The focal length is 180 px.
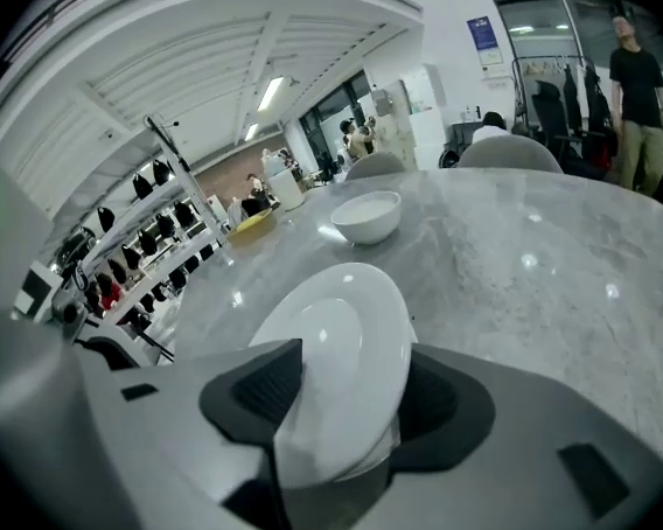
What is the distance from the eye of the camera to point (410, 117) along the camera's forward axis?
197.4cm

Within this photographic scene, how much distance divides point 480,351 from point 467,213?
204mm

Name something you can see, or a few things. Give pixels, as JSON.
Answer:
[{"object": "top plate", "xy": [344, 328]}]

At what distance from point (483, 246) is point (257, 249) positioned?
44.4cm

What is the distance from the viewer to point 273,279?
0.912 feet

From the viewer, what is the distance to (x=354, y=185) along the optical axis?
0.55 metres

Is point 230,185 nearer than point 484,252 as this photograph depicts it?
No

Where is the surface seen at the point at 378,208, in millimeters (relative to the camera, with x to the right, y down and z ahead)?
(70, -84, 246)

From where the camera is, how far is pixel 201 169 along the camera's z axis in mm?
3961

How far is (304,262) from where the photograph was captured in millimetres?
281

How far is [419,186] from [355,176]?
0.35 m

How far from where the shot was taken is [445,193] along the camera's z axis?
277 mm

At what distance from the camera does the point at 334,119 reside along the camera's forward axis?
146.39 inches

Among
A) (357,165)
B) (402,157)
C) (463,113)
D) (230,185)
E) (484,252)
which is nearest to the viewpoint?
(484,252)

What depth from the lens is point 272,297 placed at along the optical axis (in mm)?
243

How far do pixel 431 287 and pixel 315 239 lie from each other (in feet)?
0.75

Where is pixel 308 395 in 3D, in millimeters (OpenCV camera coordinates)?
(-14, 76, 90)

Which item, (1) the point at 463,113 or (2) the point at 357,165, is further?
(1) the point at 463,113
